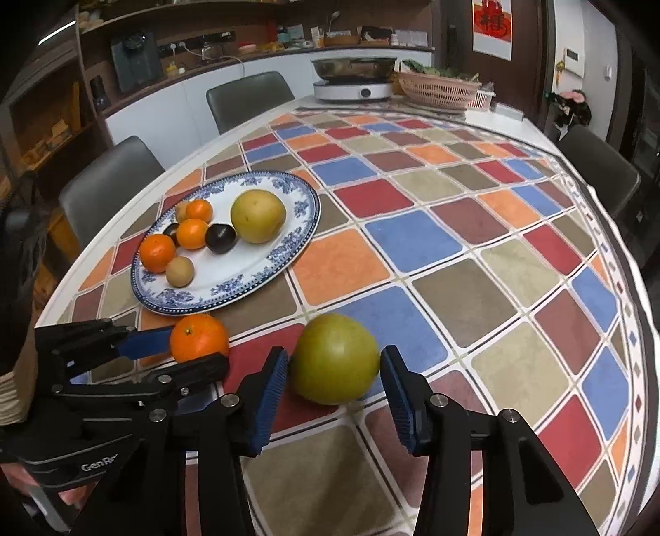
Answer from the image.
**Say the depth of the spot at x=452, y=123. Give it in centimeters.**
45cm.

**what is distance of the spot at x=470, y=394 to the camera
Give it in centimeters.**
13cm.

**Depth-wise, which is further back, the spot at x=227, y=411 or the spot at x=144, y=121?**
The spot at x=144, y=121.

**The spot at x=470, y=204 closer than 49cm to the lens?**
Yep.

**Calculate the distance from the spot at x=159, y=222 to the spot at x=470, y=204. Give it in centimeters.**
37cm.

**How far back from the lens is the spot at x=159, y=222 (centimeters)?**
26cm.

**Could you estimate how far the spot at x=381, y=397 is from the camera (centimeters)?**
14cm.

